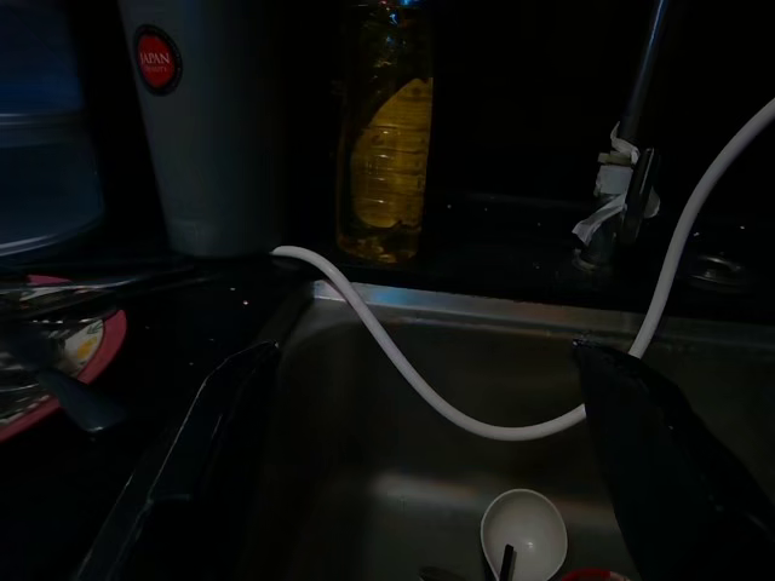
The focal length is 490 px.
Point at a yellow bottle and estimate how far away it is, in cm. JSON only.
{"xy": [384, 159], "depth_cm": 43.7}
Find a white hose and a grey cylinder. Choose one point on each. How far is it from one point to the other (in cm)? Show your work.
White hose: pixel (400, 363), depth ≈ 40.4 cm
Grey cylinder: pixel (205, 133), depth ≈ 38.3 cm
Difference across the image ≈ 24.0 cm
Depth difference = 40.4 − 38.3 = 2.1 cm
Total distance = √(difference across the image² + depth difference²) = √(24.0² + 2.1²) = 24.1 cm
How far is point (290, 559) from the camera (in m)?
0.39
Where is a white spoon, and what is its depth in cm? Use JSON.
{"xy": [522, 533], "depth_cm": 44.2}
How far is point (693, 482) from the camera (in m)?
0.07
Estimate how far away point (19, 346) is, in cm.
25.3
